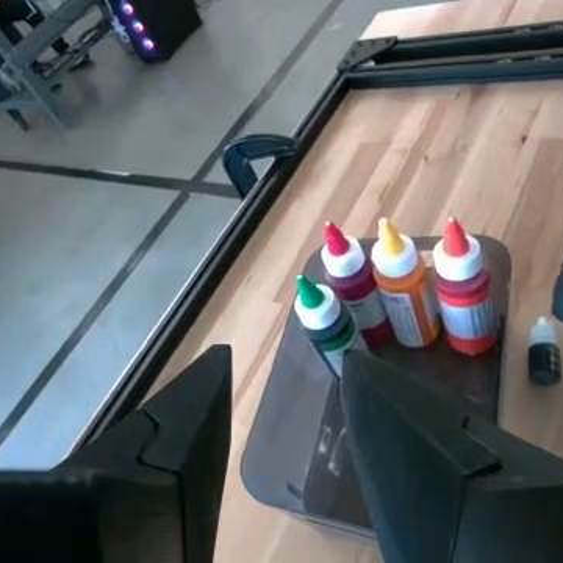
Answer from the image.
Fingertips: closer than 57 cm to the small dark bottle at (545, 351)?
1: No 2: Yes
2
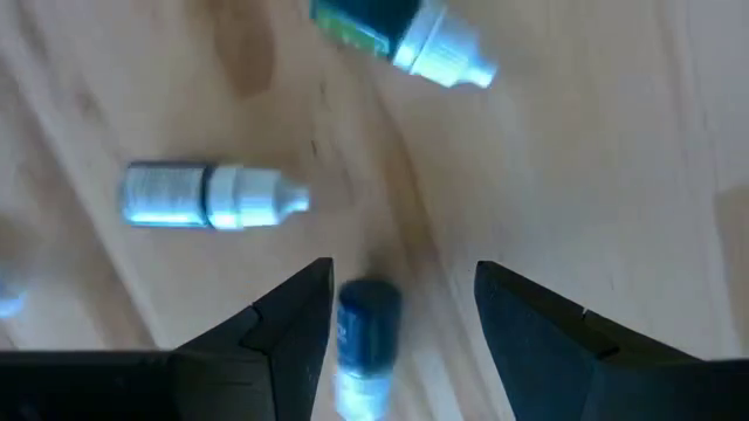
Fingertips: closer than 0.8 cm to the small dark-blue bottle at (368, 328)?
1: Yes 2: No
2
